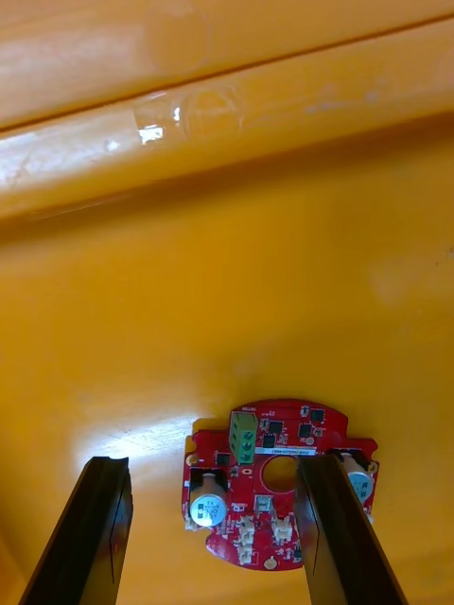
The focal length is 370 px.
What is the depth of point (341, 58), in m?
0.122
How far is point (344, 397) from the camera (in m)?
0.169
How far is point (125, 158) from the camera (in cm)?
13.1
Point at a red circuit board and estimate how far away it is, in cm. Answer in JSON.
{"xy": [248, 496], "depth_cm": 17.3}
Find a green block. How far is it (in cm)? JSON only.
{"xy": [243, 429], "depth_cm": 15.8}
